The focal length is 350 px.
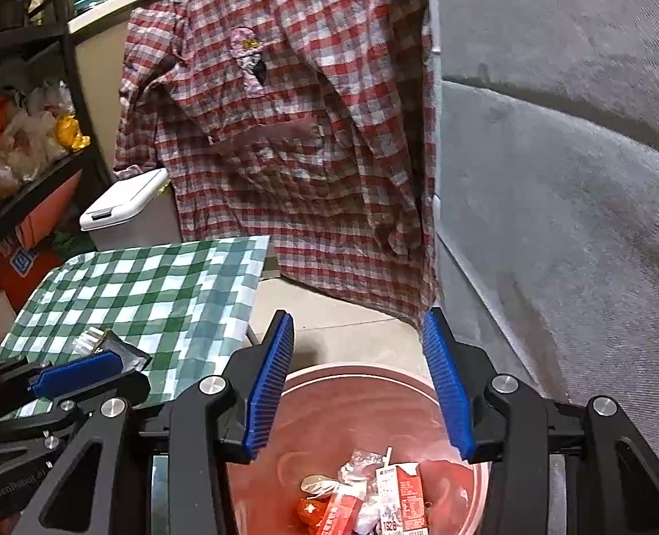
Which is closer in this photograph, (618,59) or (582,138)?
(618,59)

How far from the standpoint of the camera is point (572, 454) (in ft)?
0.197

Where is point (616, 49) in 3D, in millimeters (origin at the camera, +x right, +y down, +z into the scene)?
(115, -86, 83)

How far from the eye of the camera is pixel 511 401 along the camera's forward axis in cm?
6.9

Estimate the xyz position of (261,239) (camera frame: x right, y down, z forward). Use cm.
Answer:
(-10.5, -4.1, 53.2)

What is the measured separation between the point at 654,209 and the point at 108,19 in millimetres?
1045

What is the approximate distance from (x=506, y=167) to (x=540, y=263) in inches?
3.08

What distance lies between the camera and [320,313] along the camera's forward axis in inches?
32.69

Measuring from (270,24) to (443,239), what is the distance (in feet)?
1.585

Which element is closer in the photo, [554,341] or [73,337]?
[554,341]

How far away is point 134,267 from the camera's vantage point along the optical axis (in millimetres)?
519

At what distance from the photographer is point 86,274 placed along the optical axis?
20.65 inches

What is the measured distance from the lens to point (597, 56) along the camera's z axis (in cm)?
9.7

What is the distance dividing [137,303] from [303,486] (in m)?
0.343

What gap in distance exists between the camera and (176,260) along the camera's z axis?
517mm

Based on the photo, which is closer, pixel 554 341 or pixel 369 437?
pixel 554 341

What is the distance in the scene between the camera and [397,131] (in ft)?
1.389
